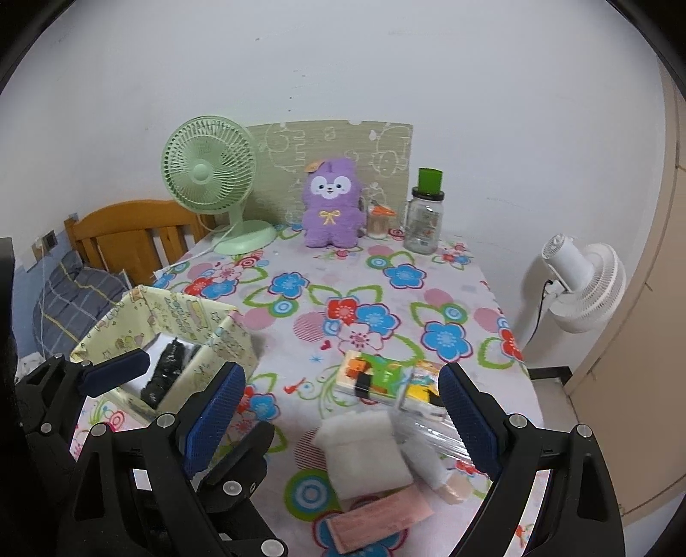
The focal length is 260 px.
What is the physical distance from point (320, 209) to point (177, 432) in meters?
0.550

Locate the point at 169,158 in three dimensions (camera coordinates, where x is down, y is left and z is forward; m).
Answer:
(-0.277, 0.352, 0.405)

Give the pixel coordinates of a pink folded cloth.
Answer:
(377, 520)

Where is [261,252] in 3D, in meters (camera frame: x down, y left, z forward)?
(-0.096, 0.182, 0.586)

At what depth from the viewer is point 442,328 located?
38.4 cm

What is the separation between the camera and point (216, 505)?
2.42 inches

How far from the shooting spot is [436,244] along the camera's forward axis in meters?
0.557

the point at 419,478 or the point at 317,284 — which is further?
the point at 317,284

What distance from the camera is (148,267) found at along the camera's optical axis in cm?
82.9

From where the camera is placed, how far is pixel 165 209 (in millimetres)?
676

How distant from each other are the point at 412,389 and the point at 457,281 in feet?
0.999

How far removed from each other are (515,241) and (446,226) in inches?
9.43

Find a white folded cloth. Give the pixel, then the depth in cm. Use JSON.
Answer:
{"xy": [365, 453], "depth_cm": 21.7}

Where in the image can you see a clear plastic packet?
(424, 428)

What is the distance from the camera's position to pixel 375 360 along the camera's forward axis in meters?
0.306

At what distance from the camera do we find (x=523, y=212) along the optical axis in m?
0.605

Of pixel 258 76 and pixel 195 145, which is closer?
pixel 195 145

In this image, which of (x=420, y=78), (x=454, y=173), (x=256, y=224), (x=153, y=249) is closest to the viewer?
(x=420, y=78)

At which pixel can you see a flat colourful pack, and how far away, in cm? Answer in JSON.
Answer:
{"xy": [377, 375], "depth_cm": 28.9}

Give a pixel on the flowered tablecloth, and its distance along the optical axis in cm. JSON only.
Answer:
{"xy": [385, 274], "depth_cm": 50.6}

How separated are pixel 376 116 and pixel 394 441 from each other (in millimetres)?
649

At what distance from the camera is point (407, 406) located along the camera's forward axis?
10.06 inches
